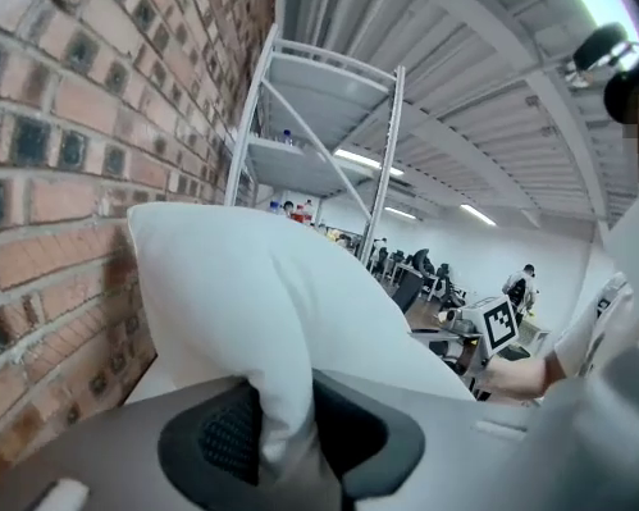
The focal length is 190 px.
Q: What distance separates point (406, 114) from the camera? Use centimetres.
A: about 211.5 cm
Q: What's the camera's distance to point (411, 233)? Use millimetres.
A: about 5062 mm
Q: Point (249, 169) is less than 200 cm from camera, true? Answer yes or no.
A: yes
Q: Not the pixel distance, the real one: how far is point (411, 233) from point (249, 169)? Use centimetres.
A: about 493.3 cm
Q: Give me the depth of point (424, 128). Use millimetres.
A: about 2200 mm
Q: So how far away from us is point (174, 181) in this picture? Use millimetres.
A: about 375 mm
